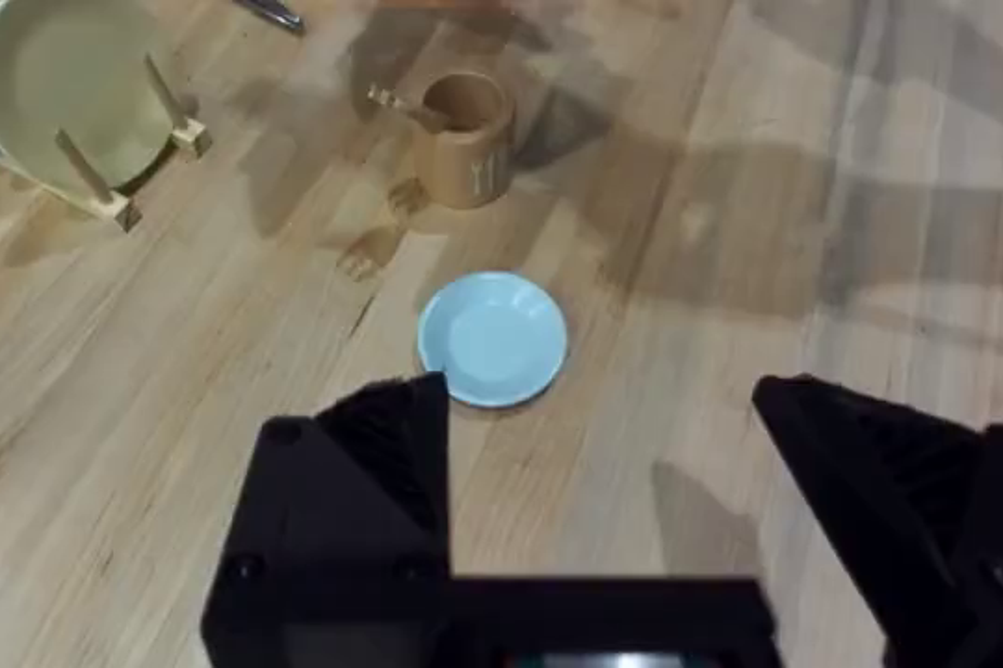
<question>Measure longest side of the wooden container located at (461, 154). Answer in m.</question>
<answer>About 0.075m, I think.</answer>
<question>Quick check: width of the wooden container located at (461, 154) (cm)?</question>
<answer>Looks like 5.2cm.</answer>
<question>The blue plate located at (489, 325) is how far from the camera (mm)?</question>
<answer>Roughly 368mm from the viewpoint.</answer>
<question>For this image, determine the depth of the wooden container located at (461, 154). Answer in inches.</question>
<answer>Estimated at 14.5in.</answer>
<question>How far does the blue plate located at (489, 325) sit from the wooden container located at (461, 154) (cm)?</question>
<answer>Around 9.4cm, point to point.</answer>
